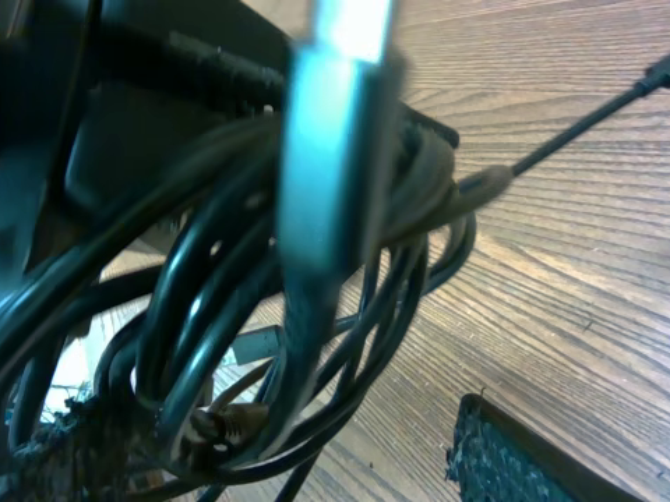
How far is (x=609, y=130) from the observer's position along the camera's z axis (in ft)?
0.998

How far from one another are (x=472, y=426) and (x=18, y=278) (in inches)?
3.32

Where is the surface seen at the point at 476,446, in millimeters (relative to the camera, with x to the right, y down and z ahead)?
(26, 37, 86)

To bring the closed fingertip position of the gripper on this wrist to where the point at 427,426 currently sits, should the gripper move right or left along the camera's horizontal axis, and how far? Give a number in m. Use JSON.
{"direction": "right", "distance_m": 0.066}

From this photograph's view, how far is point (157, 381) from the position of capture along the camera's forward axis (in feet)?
0.259

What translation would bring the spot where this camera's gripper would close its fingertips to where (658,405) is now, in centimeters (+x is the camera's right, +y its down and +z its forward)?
(15.8, 3.7, 12.7)

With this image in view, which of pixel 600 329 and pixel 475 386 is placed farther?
pixel 475 386

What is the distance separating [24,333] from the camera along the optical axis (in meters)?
0.065

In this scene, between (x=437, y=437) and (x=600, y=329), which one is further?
(x=437, y=437)

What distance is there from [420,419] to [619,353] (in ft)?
0.387

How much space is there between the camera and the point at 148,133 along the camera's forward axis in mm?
78

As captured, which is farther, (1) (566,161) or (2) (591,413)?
(1) (566,161)

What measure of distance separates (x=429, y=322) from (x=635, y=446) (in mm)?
134

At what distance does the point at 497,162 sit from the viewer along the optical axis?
0.352 metres

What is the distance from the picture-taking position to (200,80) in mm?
88

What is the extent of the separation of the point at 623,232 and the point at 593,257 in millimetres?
20

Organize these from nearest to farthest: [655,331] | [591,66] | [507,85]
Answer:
[655,331] < [591,66] < [507,85]

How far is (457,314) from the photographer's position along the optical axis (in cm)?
31.3

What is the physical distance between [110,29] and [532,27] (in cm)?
41.1

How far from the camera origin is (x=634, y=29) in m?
0.329

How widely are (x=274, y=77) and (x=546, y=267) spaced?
0.811 ft

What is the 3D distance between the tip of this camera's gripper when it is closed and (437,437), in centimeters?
21.5

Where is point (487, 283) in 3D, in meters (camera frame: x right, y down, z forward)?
(0.101, 0.022, 0.309)

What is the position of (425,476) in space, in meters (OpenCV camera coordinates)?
(0.053, 0.135, 0.275)

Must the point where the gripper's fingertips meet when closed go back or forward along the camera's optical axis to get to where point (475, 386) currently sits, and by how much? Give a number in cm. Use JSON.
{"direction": "forward", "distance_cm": 18.7}

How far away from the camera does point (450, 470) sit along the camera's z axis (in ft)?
0.841

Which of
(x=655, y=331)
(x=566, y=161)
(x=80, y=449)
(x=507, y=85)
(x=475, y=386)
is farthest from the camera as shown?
(x=507, y=85)
